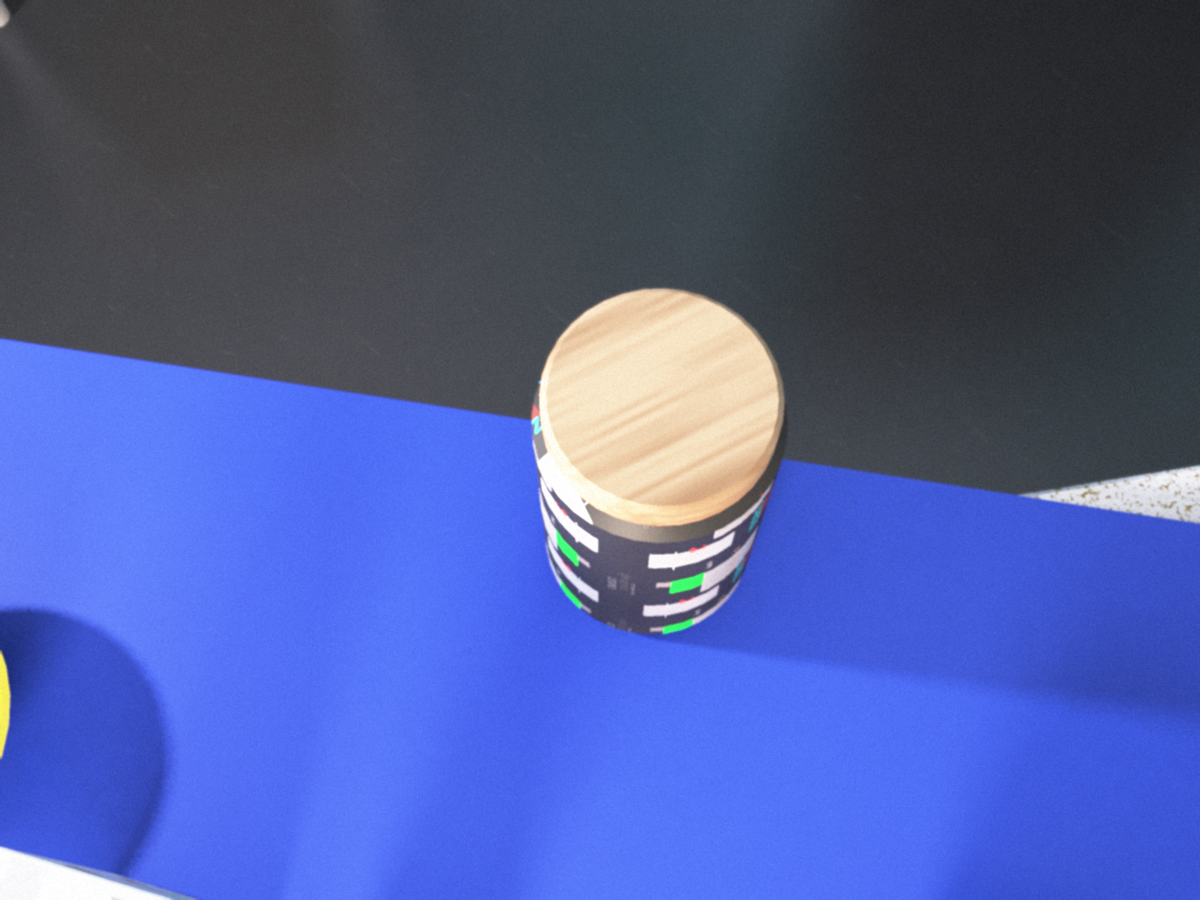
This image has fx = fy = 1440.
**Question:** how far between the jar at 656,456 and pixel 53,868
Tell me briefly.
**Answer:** The estimated distance from pixel 53,868 to the jar at 656,456 is 0.215 m.

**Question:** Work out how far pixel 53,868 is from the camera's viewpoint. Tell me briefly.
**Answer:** Pixel 53,868 has a depth from the camera of 0.422 m.

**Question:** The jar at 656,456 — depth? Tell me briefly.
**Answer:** The jar at 656,456 has a depth from the camera of 0.429 m.

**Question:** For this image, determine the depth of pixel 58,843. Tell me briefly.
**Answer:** From the lens, pixel 58,843 is about 0.533 m away.

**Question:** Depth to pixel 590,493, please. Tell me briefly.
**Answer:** The camera sees pixel 590,493 at a depth of 0.429 m.

